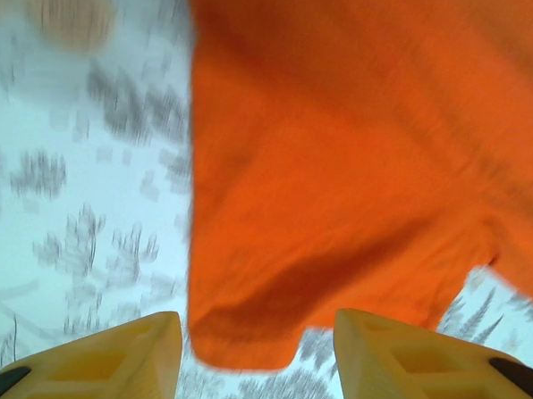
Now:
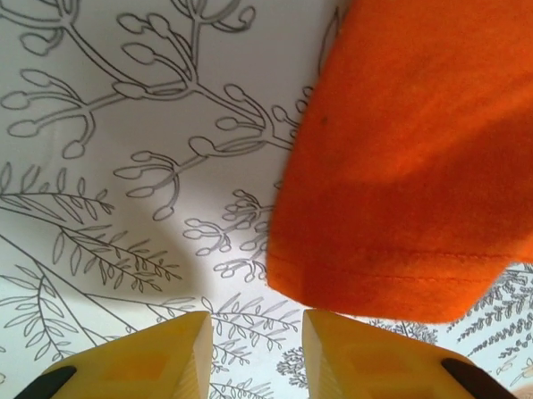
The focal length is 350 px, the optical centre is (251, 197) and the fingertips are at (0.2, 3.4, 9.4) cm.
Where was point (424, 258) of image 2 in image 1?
[255, 342]
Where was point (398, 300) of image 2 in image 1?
[250, 360]
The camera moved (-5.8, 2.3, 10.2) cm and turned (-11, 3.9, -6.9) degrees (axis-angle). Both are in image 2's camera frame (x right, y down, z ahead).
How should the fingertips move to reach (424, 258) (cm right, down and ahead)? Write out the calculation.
Same point in image 1: (255, 342)
Lens distortion: small
Corrected for the turn = (255, 342) rotated by (11, -3.9, 6.9) degrees = (219, 267)
Disparity in x = 219 − 424 = -205 px
Pixels from centre = 219 − 251 = -32 px
Depth = (focal length × move right − pixels from centre × move ahead) / disparity = (350 × (-5.8) − (-32) × 10.2) / (-205) = (-2030 − (-326.4)) / (-205) = -1703.6 / (-205) = 8.3 cm
Right of the camera = (x − centre x) × depth / focal length = (424 − 251) × 8.3 / 350 = 4.1 cm
Down from the camera = (y − centre y) × depth / focal length = (258 − 197) × 8.3 / 350 = 1.4 cm
From the fingertips = (right, down, depth) − fingertips = (4.1, 1.4, 8.3) − (0.2, 3.4, 9.4) = (3.9, -2.0, -1.1) cm
Between the fingers? no
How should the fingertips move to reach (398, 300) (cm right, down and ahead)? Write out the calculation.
Same point in image 1: (250, 360)
Lens distortion: small
Corrected for the turn = (250, 360) rotated by (11, -3.9, 6.9) degrees = (212, 282)
Disparity in x = 212 − 398 = -186 px
Pixels from centre = 212 − 251 = -39 px
Depth = (focal length × move right − pixels from centre × move ahead) / disparity = (350 × (-5.8) − (-39) × 10.2) / (-186) = (-2030 − (-397.8)) / (-186) = -1632.2 / (-186) = 8.8 cm
Right of the camera = (x − centre x) × depth / focal length = (398 − 251) × 8.8 / 350 = 3.7 cm
Down from the camera = (y − centre y) × depth / focal length = (300 − 197) × 8.8 / 350 = 2.6 cm
From the fingertips = (right, down, depth) − fingertips = (3.7, 2.6, 8.8) − (0.2, 3.4, 9.4) = (3.5, -0.8, -0.6) cm
Between the fingers? maybe
